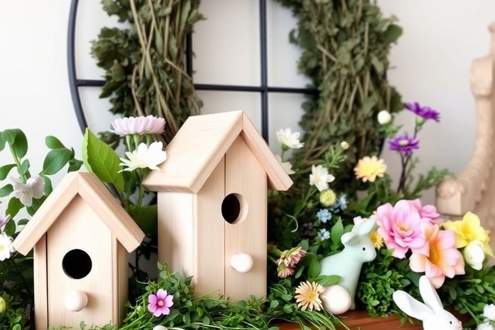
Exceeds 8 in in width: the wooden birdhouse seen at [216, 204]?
no
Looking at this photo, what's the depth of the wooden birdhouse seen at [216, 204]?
35.2 in
